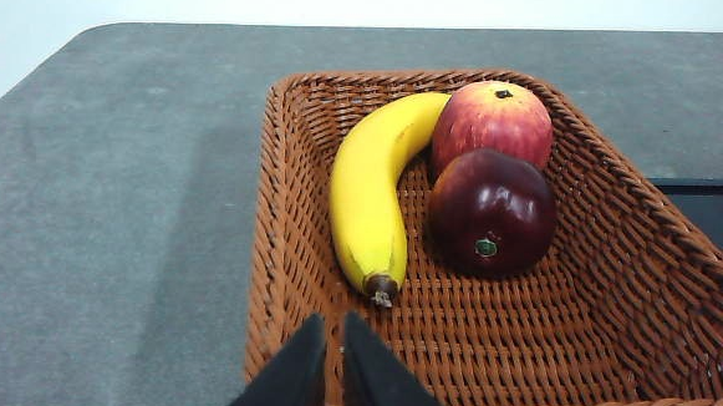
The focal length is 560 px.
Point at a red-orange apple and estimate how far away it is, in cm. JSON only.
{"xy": [493, 126], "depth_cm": 32.6}
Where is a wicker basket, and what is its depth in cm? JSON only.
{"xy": [624, 304], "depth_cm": 27.1}
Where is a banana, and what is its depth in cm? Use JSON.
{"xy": [370, 192], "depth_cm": 30.6}
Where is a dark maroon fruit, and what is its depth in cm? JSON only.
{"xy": [488, 212], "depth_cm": 28.0}
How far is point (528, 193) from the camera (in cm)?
28.2
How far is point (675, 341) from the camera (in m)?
0.240
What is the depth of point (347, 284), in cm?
30.4
